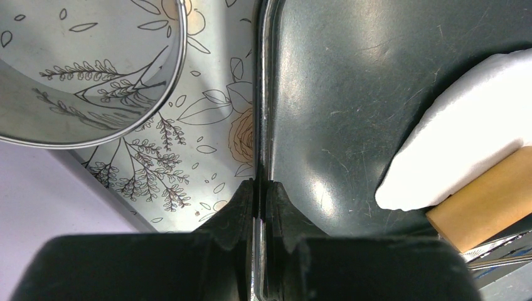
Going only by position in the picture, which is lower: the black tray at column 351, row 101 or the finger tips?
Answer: the finger tips
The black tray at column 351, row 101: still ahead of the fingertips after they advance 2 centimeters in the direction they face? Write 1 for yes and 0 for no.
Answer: 1
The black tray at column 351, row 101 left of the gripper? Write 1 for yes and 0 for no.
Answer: 0
